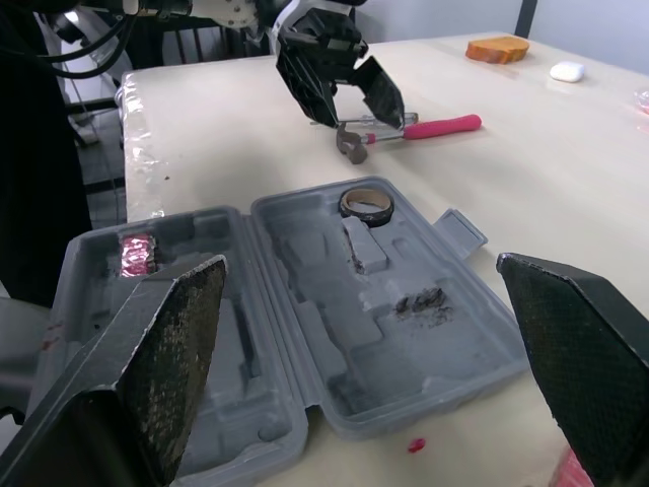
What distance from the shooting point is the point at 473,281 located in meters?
0.250

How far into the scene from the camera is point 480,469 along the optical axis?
0.188 meters

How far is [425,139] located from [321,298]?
0.886ft

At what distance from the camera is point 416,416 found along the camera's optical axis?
192 millimetres

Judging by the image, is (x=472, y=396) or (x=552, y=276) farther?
(x=472, y=396)

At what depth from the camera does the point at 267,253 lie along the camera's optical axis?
27.2 cm

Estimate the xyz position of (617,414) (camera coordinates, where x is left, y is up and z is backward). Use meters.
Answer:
(-0.046, -0.026, -0.061)

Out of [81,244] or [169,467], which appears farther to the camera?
[81,244]

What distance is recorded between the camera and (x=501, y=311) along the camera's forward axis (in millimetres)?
232

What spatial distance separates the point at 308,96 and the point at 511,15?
0.887 metres

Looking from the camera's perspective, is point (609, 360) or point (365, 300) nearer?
point (609, 360)

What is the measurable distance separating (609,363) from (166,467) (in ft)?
0.242

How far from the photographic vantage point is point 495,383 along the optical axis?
0.670 feet

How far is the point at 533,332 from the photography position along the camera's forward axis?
86 millimetres

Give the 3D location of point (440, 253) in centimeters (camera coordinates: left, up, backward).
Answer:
(-7.9, -0.5, -27.6)

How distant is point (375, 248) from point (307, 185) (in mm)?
123

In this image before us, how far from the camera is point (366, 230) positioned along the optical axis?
292 mm

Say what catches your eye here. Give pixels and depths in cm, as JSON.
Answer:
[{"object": "pink-handled hammer", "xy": [442, 127], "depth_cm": 44.6}]
